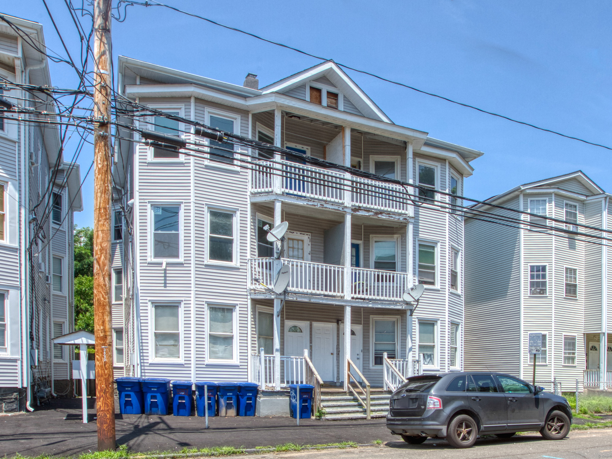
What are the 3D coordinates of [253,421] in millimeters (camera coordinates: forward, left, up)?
(14928, 1262, -4594)

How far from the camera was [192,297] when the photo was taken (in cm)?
1770

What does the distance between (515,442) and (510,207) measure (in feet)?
59.6

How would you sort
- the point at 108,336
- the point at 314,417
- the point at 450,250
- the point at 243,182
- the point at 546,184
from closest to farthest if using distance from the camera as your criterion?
the point at 108,336
the point at 314,417
the point at 243,182
the point at 450,250
the point at 546,184

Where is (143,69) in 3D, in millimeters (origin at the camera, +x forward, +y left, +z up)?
(18378, 4795, 4745)

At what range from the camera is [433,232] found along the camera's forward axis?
22675 mm

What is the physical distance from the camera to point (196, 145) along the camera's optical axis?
11.7 metres

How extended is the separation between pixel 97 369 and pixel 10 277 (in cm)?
669

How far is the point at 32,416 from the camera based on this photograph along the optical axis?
14403mm

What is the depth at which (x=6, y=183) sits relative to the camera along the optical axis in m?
15.8

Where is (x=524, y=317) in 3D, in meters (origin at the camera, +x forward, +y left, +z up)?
(27.56, -9.53, -3.87)

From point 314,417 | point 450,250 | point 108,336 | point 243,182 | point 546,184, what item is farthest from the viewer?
point 546,184

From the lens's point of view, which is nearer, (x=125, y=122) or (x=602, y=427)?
(x=602, y=427)

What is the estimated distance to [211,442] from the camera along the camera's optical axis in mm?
11736

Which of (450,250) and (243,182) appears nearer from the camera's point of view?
(243,182)

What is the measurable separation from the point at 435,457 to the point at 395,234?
12.1 m

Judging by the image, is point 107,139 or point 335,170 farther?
point 335,170

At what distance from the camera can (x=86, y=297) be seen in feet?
135

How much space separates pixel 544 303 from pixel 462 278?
5.20 meters

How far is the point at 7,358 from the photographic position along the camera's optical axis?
49.3 ft

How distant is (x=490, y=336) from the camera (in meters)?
29.3

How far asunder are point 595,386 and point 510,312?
183 inches

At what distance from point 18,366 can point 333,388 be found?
338 inches
